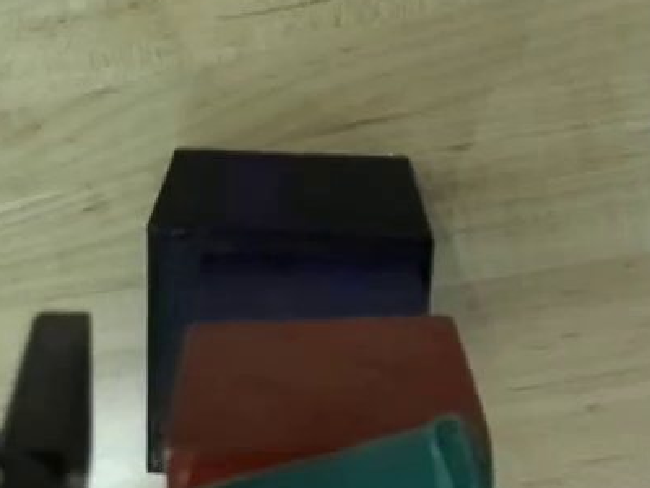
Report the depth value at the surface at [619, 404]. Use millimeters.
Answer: 368
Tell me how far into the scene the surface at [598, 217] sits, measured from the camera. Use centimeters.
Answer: 34.8
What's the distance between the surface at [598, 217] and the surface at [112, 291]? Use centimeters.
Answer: 14.3
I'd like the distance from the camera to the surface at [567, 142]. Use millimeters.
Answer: 340
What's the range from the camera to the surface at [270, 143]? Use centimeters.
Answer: 34.1
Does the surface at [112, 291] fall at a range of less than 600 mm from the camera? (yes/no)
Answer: Yes.
